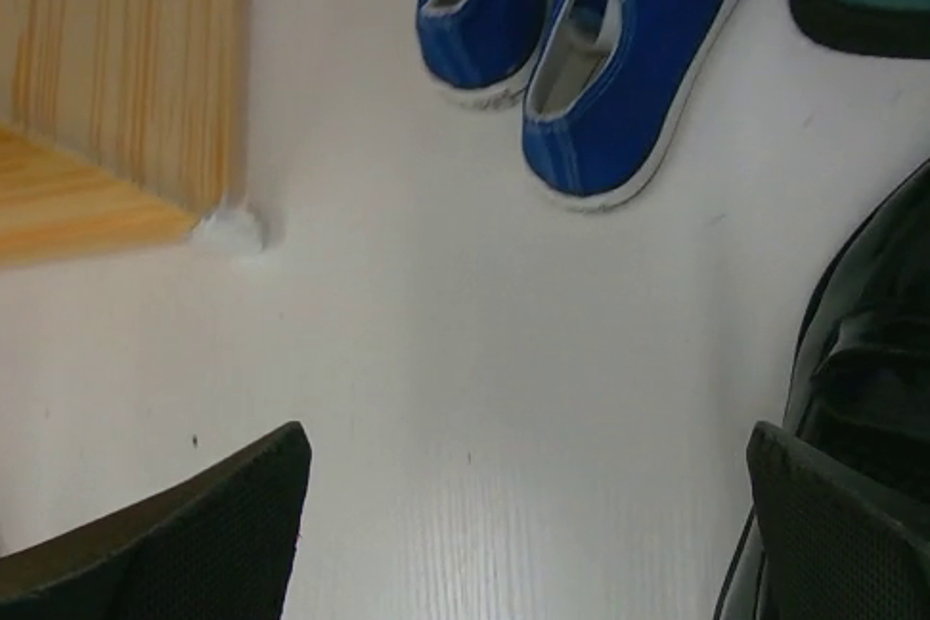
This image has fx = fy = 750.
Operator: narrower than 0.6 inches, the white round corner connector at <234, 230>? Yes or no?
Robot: No.
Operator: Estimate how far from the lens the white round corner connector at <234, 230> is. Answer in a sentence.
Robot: The white round corner connector at <234, 230> sits about 15.3 inches away.
